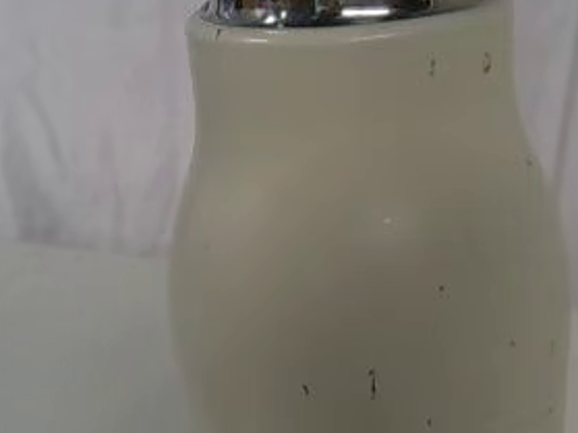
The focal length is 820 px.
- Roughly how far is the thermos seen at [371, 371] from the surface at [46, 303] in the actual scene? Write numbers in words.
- forty-four centimetres
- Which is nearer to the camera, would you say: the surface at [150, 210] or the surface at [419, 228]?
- the surface at [419, 228]
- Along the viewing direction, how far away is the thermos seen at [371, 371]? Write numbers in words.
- eleven centimetres
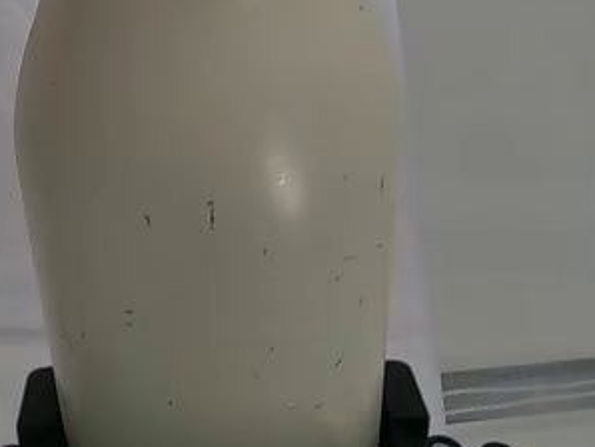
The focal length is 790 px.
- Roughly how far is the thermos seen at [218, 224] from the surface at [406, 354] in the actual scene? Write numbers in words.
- forty-nine centimetres
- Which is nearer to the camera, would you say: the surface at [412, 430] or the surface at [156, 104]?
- the surface at [156, 104]
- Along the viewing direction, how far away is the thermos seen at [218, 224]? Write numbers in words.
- twelve centimetres
